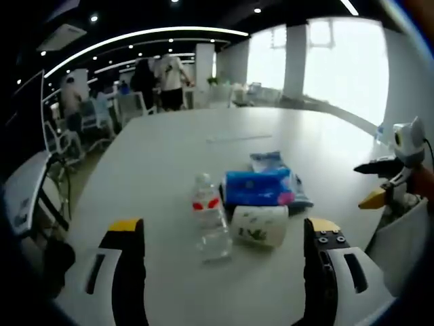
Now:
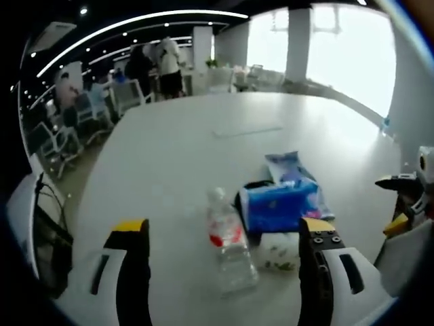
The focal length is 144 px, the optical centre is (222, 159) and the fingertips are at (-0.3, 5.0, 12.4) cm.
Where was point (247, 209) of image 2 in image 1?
[226, 187]
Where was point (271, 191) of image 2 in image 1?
[248, 173]
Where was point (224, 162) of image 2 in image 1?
[214, 160]
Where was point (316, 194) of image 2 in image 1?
[289, 178]
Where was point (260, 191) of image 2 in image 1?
[238, 173]
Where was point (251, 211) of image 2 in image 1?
[228, 188]
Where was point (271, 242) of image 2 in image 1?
[243, 210]
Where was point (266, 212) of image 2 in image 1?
[242, 190]
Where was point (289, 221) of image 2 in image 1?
[263, 199]
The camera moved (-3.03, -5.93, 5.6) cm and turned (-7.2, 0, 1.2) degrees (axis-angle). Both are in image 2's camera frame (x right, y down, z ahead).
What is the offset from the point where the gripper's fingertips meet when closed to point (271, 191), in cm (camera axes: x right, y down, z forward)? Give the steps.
Same point in image 1: (248, 173)
Lens distortion: small
With the camera's turn undone = (248, 173) rotated by (7.2, 0, -1.2) degrees = (248, 154)
Parallax in y = 154 - 191 = -37 px
Pixels from centre = 154 - 159 = -5 px
Depth = (focal length * move down - pixels from centre * move ahead) / parallax = (144 * (-5.93) - (-5) * 5.6) / (-37) = (-853.92 - (-28)) / (-37) = -825.92 / (-37) = 22.3 cm
Right of the camera: about 8.1 cm
Down from the camera: about 5.2 cm
From the fingertips = (right, down, depth) - fingertips = (8.1, 5.2, 22.3) - (-0.3, 5.0, 12.4) = (8.4, 0.2, 9.9) cm
If I closed now, would that point be between the fingertips? no
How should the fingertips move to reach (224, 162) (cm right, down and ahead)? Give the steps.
Same point in image 1: (214, 160)
Lens distortion: small
With the camera's turn undone = (214, 160) rotated by (7.2, 0, -1.2) degrees = (214, 142)
Parallax in y = 142 - 162 = -20 px
Pixels from centre = 142 - 159 = -17 px
Depth = (focal length * move down - pixels from centre * move ahead) / parallax = (144 * (-5.93) - (-17) * 5.6) / (-20) = (-853.92 - (-95.2)) / (-20) = -758.72 / (-20) = 37.9 cm
Right of the camera = (x - centre x) * depth / focal length = (224 - 222) * 37.9 / 144 = 0.5 cm
Down from the camera = (y - centre y) * depth / focal length = (162 - 159) * 37.9 / 144 = 0.8 cm
From the fingertips = (right, down, depth) - fingertips = (0.5, 0.8, 37.9) - (-0.3, 5.0, 12.4) = (0.8, -4.2, 25.5) cm
If I closed now, would that point be between the fingertips? no
